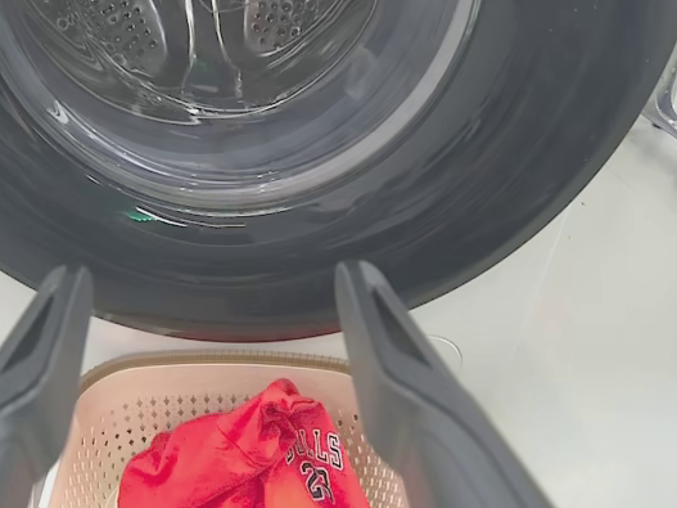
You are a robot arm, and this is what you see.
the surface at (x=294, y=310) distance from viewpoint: 425 mm.
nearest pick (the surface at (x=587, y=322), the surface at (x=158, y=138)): The surface at (x=158, y=138).
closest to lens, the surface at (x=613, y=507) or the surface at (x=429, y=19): The surface at (x=429, y=19).
